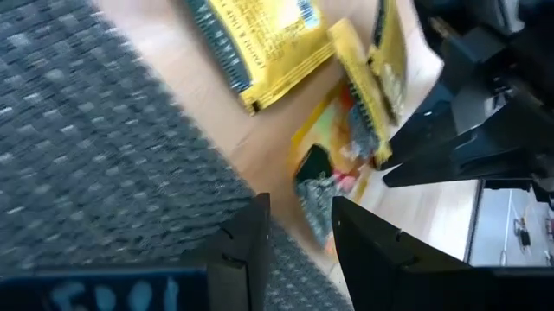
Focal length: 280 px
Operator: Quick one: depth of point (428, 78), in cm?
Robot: 24 cm
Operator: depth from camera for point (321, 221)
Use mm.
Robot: 133 mm
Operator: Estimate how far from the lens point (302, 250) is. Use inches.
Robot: 5 in
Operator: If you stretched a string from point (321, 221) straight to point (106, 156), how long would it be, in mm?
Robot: 92 mm
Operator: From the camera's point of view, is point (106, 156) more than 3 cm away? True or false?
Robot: True
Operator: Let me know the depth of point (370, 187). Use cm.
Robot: 17 cm
